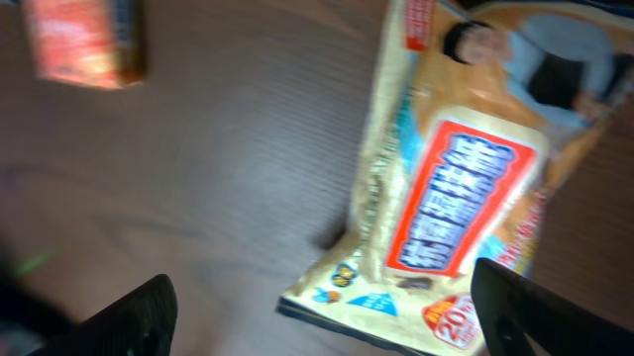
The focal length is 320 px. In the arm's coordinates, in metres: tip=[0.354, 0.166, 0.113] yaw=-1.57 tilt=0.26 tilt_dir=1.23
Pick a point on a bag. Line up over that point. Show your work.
Bag: at (498, 94)
Where the gripper would land: (357, 182)
Gap right in the image ≈ 0.060 m
Gap up in the image ≈ 0.053 m
Image right, in the arm's axes = (cos(yaw), sin(yaw)) = (cos(-1.57), sin(-1.57)) = (0.001, -1.000)
Image up, in the arm's axes = (-sin(yaw), cos(yaw)) = (1.000, 0.001)
Move = gap right · image right + gap up · image up = 0.060 · (0.001, -1.000) + 0.053 · (1.000, 0.001) = (0.053, -0.060) m
New position = tip + move = (0.354, 0.166) + (0.053, -0.060) = (0.407, 0.106) m
Distance to move = √(0.053² + (-0.060)²) = 0.080 m
Lined up before moving (within 0.02 m)? 0.080 ≥ 0.02, so no
